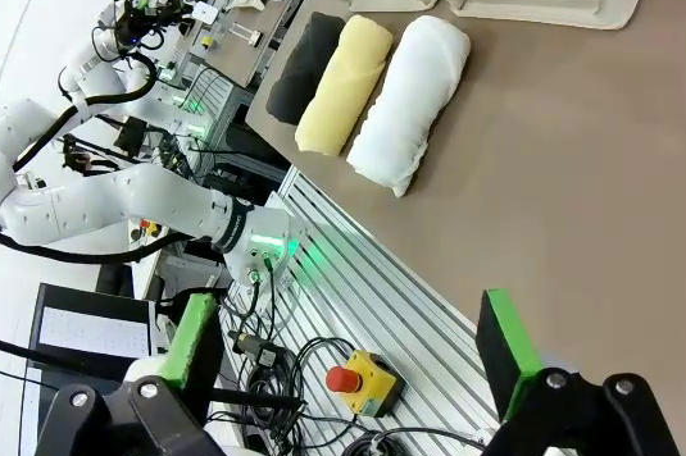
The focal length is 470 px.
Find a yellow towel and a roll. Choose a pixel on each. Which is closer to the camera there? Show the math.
Yellow towel: at (354, 67), depth ≈ 67.6 cm
Roll: at (426, 65), depth ≈ 52.3 cm
Comparison: 52.3 < 67.6
Closer: roll
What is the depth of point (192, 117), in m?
1.976
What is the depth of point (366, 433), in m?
0.653
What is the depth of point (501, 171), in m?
0.461
